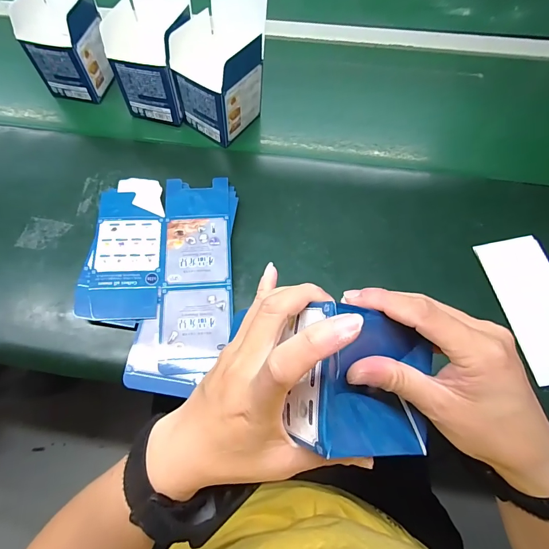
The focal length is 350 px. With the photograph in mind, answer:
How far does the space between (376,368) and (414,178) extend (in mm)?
334

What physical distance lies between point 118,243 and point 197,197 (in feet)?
0.364

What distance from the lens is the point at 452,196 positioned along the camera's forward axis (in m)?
0.465

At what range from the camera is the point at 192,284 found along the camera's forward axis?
1.308ft

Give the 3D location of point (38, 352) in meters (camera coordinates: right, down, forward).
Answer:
(-0.257, 0.084, 0.371)

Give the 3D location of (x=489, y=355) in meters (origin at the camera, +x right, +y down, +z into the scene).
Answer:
(0.111, 0.041, 0.198)

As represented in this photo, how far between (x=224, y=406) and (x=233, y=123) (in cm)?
37.7

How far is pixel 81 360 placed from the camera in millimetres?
373

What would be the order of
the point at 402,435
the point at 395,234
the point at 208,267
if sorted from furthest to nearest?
the point at 395,234
the point at 208,267
the point at 402,435

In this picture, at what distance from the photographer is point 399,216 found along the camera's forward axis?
1.505 feet

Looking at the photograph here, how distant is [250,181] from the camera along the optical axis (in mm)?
463

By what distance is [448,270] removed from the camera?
0.437 metres

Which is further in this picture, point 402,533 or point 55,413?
point 55,413

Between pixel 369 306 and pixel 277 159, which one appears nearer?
pixel 369 306

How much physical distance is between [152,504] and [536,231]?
48.4 centimetres

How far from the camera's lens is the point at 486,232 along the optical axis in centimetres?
44.7

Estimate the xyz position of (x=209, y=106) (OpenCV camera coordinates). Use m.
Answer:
(-0.082, -0.212, 0.424)

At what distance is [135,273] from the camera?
0.395 meters

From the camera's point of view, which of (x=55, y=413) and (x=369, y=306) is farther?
(x=55, y=413)

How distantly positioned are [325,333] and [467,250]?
351mm

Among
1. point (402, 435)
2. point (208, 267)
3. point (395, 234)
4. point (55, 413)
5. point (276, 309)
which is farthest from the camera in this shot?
point (55, 413)

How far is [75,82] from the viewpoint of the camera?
0.461m

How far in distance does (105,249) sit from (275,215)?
0.697 feet
